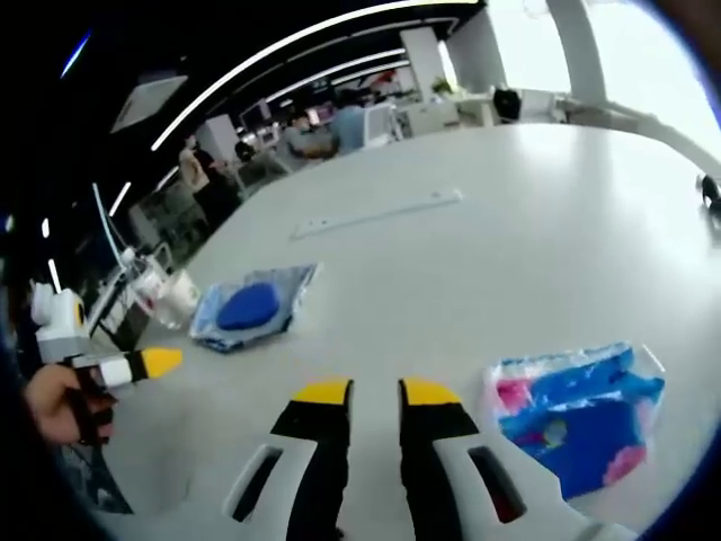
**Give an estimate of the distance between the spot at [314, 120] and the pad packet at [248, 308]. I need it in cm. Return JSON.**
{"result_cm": 334.8}

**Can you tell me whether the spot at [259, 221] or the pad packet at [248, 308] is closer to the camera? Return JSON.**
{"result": "pad packet at [248, 308]"}

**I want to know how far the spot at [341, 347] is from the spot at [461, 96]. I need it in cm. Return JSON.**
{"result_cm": 347.9}

